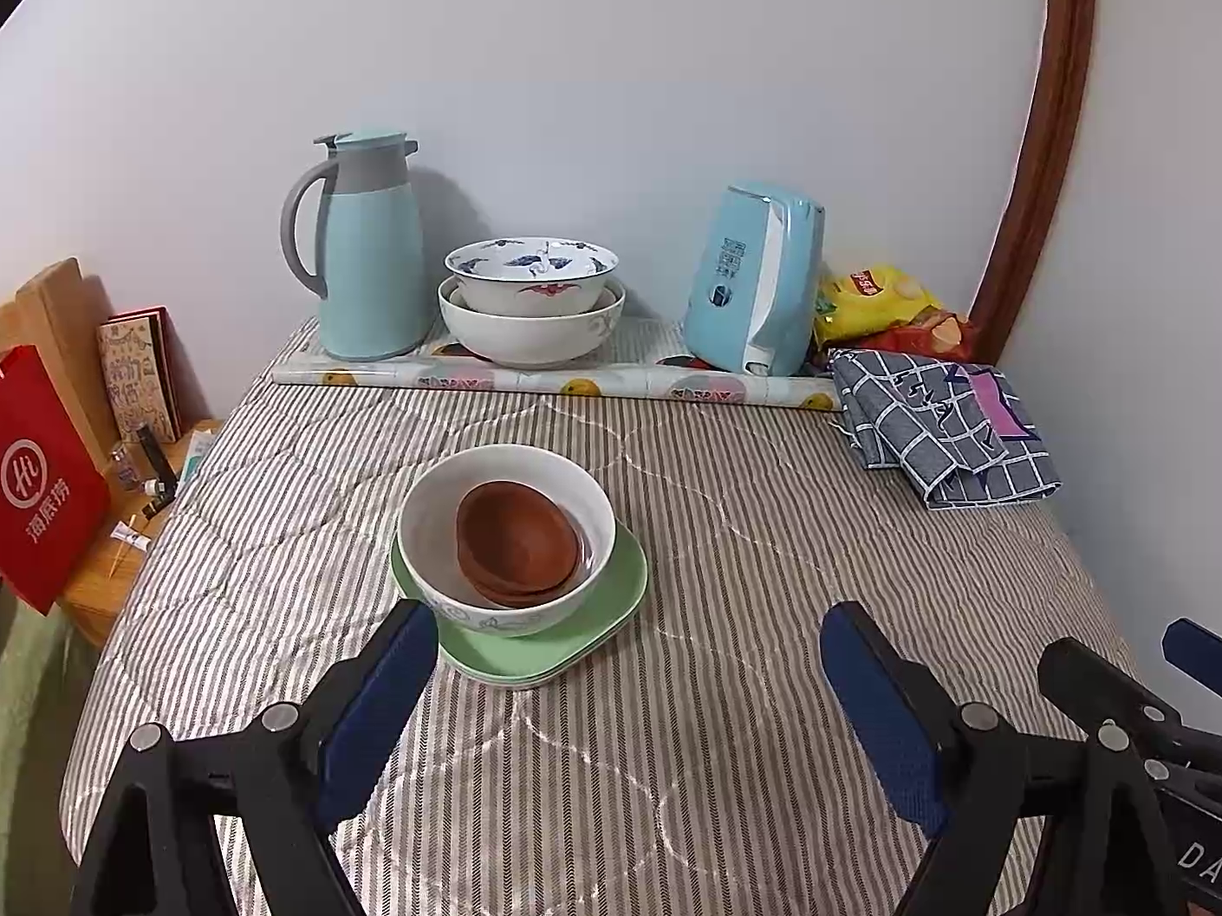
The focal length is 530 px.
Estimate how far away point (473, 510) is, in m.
0.287
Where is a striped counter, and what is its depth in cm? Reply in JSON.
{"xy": [725, 814], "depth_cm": 24.2}
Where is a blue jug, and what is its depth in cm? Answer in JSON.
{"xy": [370, 246], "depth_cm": 44.9}
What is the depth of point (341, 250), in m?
0.440
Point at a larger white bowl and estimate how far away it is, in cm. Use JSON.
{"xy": [530, 333], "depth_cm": 46.5}
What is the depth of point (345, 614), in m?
0.304
